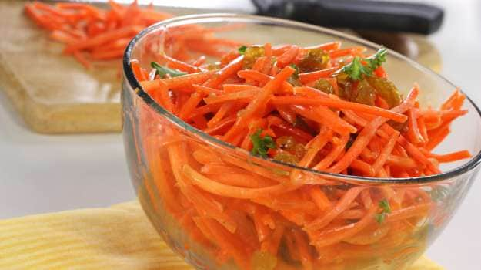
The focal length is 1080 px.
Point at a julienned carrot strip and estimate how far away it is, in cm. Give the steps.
Position in the image: (339, 106)
Endpoints: (272, 98), (406, 118)
Apparent size = √((406 − 272)² + (118 − 98)²) = 135 px
Real size ≈ 5.7 cm
Distance = focal length × real size / apparent size = 1080 × 5.7 / 135 = 45.6 cm
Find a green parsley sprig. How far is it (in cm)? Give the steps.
Position in the image: (365, 69)
Endpoints: (345, 73), (386, 53)
Apparent size = √((386 − 345)² + (73 − 53)²) = 46 px
Real size ≈ 2.0 cm
Distance = focal length × real size / apparent size = 1080 × 2.0 / 46 = 47.0 cm
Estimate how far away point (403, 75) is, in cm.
57.5
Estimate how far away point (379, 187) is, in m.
0.419
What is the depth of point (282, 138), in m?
0.446
